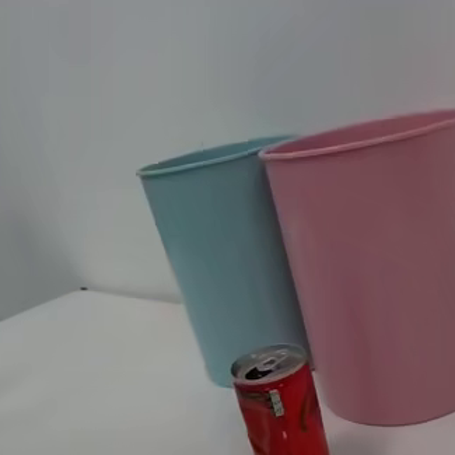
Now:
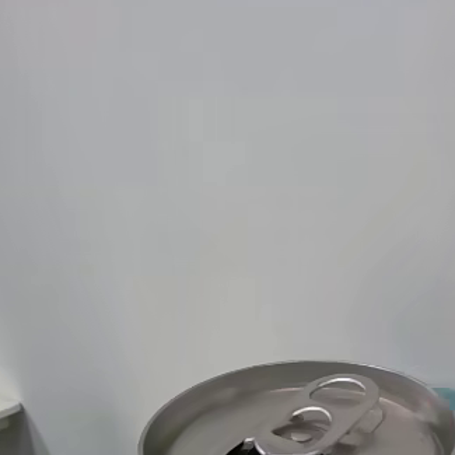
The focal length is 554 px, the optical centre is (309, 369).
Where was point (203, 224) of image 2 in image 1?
[101, 6]
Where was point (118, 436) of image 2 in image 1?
[37, 241]
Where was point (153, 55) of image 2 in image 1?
out of view
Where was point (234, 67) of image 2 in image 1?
out of view
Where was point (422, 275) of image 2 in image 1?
[269, 39]
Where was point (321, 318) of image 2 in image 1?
[199, 89]
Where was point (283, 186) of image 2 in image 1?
out of view
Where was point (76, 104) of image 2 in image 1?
out of view
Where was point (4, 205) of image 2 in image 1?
out of view
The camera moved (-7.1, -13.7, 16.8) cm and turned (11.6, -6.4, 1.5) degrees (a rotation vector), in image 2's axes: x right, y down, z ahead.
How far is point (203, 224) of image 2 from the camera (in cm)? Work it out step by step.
Same point in image 1: (101, 6)
Lens distortion: too large to triangulate
Depth by eye: about 60.2 cm
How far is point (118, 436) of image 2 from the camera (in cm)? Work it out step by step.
Same point in image 1: (37, 241)
Lens distortion: small
Corrected for the turn = (37, 241) rotated by (-11.6, 6.4, -1.5) degrees = (114, 364)
Shift in y = 364 - 436 = -72 px
Pixels from centre = 364 - 369 = -5 px
Depth = (focal length * move down - pixels from centre * move ahead) / shift = (554 * (-13.7) - (-5) * 16.8) / (-72) = (-7589.8 - (-84)) / (-72) = -7505.8 / (-72) = 104.2 cm
